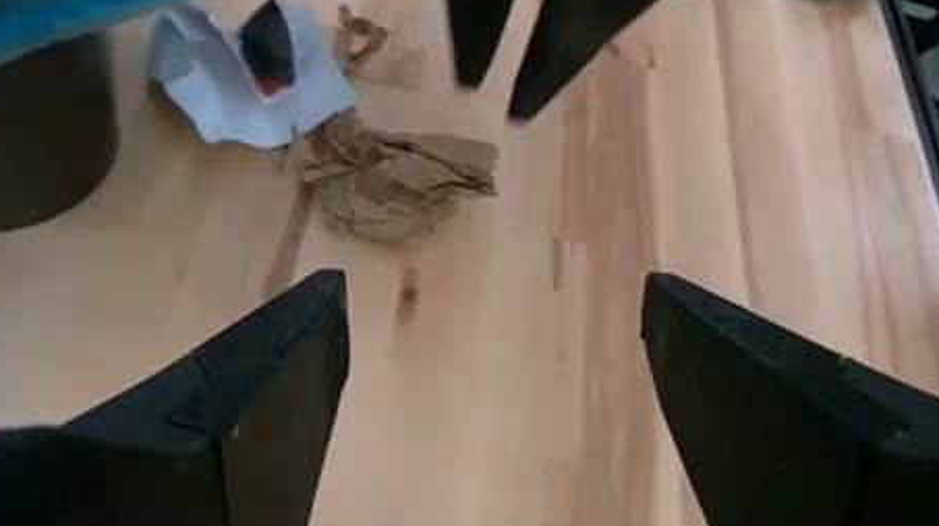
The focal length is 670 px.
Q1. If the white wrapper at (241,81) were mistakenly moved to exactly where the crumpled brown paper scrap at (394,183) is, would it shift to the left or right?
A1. right

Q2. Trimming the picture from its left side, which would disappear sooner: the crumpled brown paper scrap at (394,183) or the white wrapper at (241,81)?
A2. the white wrapper

